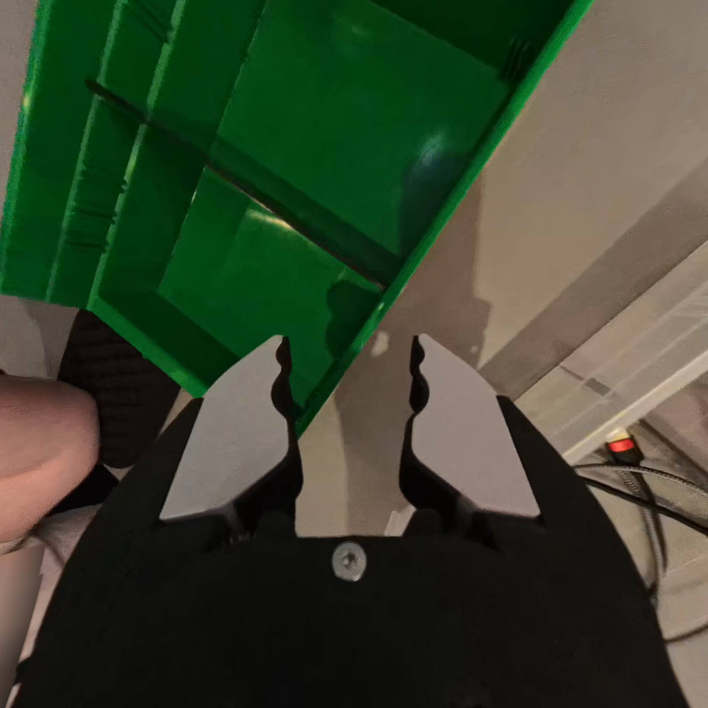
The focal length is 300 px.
**From where the camera stands, is the point at (483, 245) or the point at (128, 265) closer? Use a full sentence.**
For the point at (483, 245) versus the point at (128, 265), closer to the camera is the point at (483, 245).

**Which one is more in the foreground, the point at (106, 41) or the point at (225, 443)? Use a full sentence.**
Of the point at (106, 41) and the point at (225, 443), the one in front from the camera's view is the point at (225, 443).

**More than 10 inches between the camera and the point at (495, 319)?**
no

